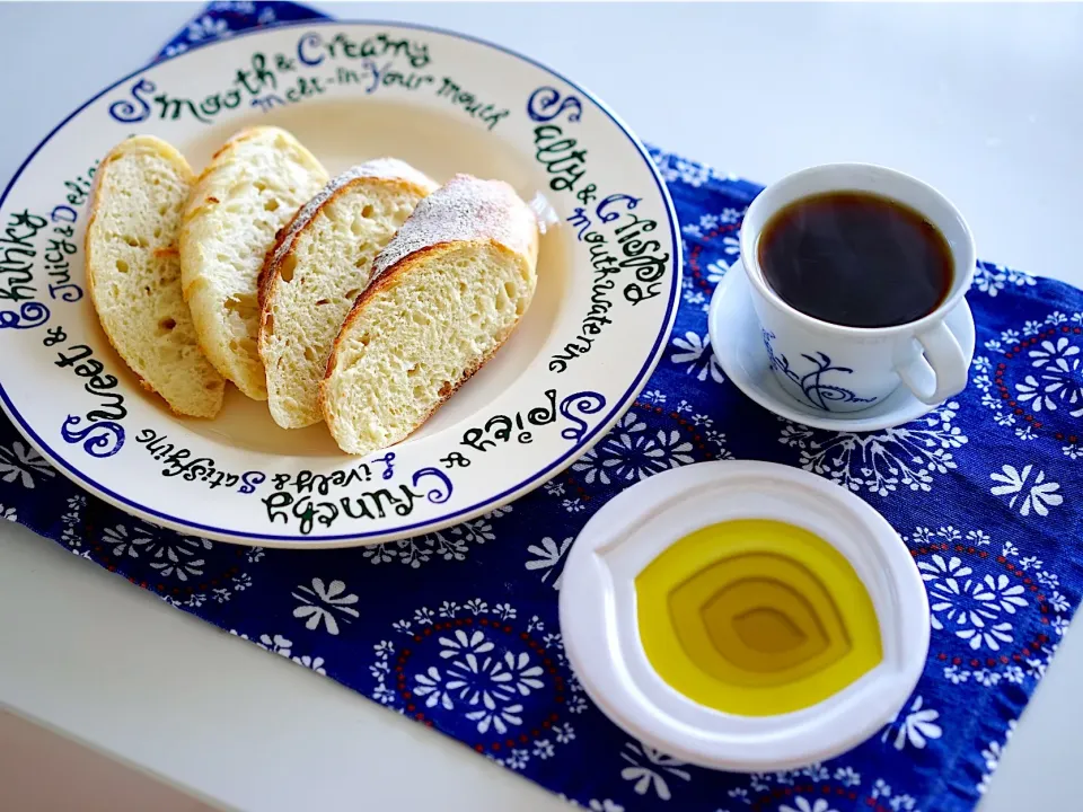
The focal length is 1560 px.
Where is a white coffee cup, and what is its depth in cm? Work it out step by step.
Location: (846, 349)
Edge pixels: (830, 164), (880, 398)
Span in pixels = √((880 - 830)² + (398 - 164)²) = 239 px
Actual span ≈ 8.2 cm
Depth = focal length × actual span / span in pixels = 1560 × 8.2 / 239 = 53.5 cm
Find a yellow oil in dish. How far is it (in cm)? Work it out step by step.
Location: (755, 618)
Edge pixels: (637, 600), (879, 636)
Span in pixels = √((879 - 637)² + (636 - 600)²) = 245 px
Actual span ≈ 7.9 cm
Depth = focal length × actual span / span in pixels = 1560 × 7.9 / 245 = 50.3 cm
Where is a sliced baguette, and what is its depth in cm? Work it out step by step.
Location: (147, 273)
Edge pixels: (122, 142), (174, 411)
Span in pixels = √((174 - 122)² + (411 - 142)²) = 274 px
Actual span ≈ 10.5 cm
Depth = focal length × actual span / span in pixels = 1560 × 10.5 / 274 = 59.8 cm
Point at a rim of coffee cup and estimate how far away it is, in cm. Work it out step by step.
Location: (869, 185)
Edge pixels: (745, 219), (975, 248)
Span in pixels = √((975 - 745)² + (248 - 219)²) = 232 px
Actual span ≈ 8.1 cm
Depth = focal length × actual span / span in pixels = 1560 × 8.1 / 232 = 54.5 cm
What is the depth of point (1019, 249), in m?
0.632
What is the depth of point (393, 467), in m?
0.537
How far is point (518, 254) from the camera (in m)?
0.574
